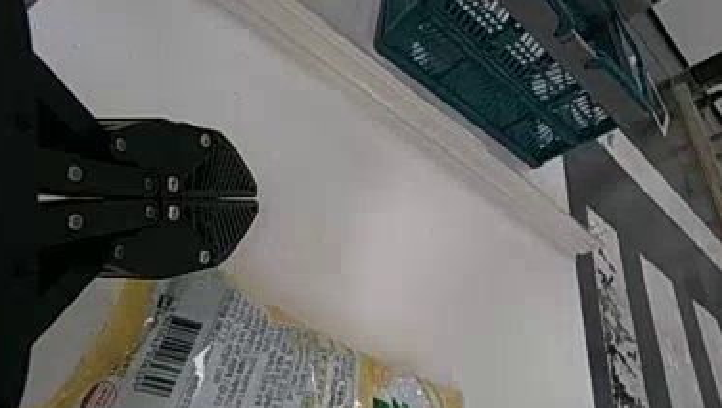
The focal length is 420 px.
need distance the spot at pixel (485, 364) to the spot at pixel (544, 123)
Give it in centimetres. Estimated: 29.9 centimetres.
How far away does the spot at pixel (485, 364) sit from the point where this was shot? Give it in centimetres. It's roughly 37.2 centimetres from the lens.
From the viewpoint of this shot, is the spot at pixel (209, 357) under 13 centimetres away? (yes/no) no
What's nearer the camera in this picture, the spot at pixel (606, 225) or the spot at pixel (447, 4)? The spot at pixel (447, 4) sits closer.
